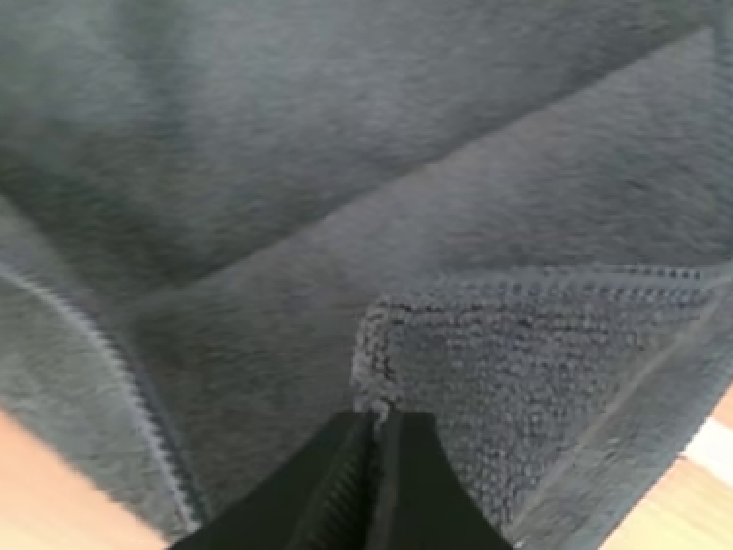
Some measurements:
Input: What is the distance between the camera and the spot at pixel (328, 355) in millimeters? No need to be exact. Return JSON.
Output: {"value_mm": 187}
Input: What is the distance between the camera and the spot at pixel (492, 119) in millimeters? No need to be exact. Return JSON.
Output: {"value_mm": 185}
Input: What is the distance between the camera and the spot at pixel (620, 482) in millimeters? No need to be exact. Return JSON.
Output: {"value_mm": 185}
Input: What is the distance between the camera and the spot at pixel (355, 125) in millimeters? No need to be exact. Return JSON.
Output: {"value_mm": 191}
